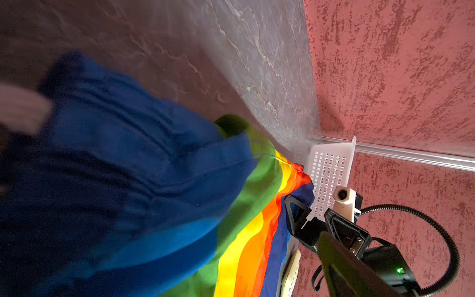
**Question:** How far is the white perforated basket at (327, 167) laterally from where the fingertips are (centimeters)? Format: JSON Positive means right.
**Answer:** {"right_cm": 26}

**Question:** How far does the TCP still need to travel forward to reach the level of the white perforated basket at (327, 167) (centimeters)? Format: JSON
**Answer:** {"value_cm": 32}

